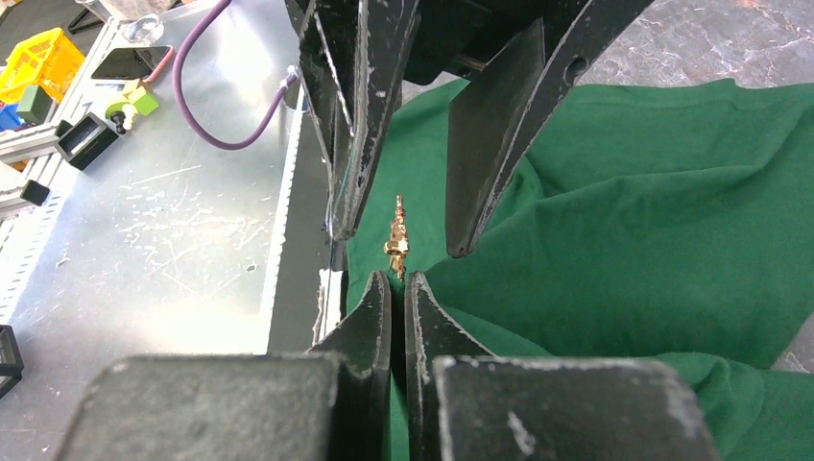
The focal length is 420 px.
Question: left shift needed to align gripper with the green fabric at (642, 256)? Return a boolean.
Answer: false

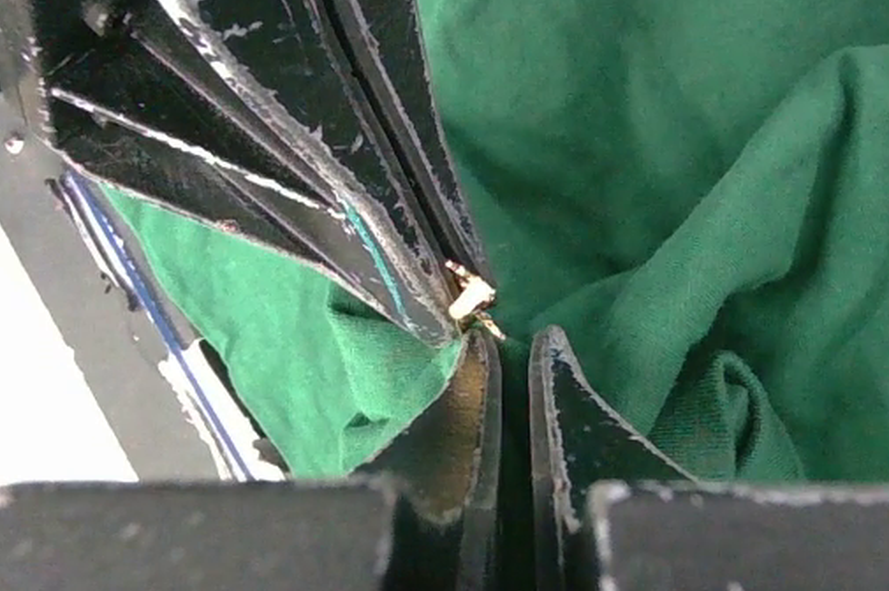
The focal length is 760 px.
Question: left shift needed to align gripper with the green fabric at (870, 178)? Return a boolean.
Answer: false

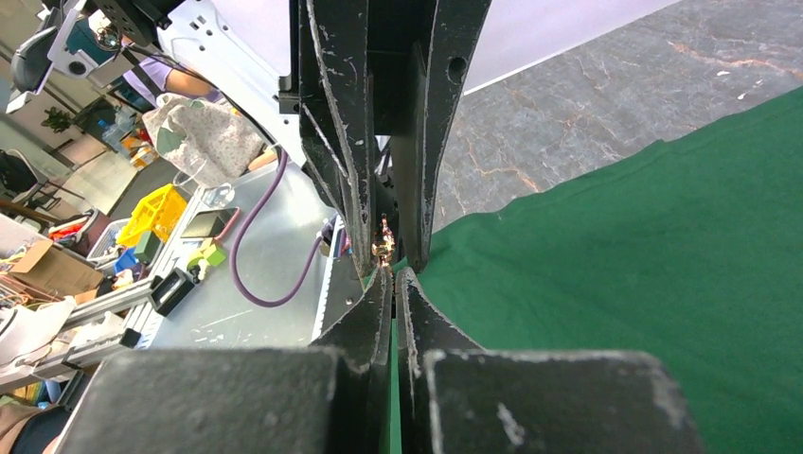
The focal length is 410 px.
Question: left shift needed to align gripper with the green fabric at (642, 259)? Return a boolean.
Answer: false

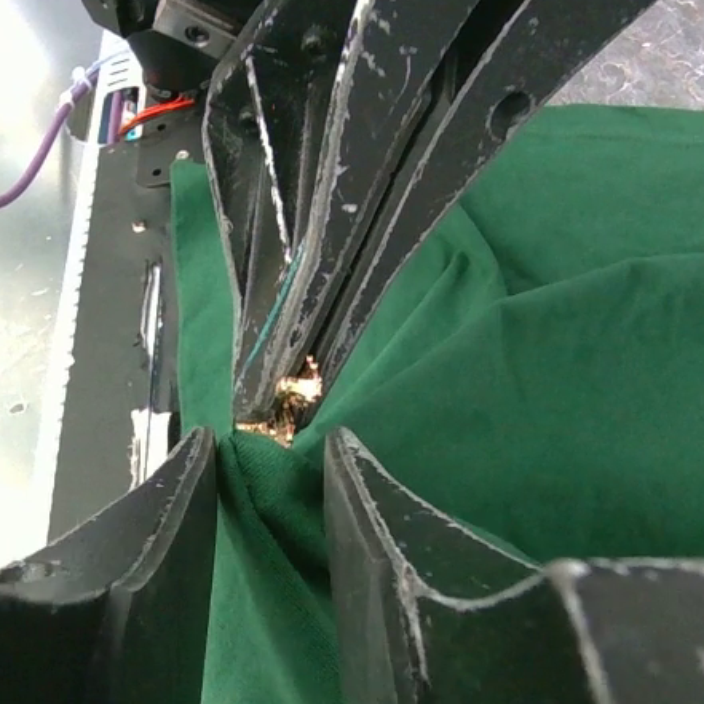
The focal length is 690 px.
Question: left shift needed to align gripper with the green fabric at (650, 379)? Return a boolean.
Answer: false

